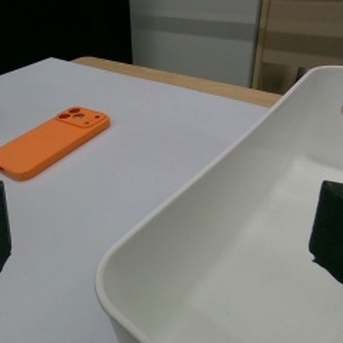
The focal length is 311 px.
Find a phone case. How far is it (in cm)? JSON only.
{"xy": [48, 143], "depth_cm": 37.0}
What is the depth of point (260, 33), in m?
1.326
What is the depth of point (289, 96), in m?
0.225
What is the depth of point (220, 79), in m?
1.557
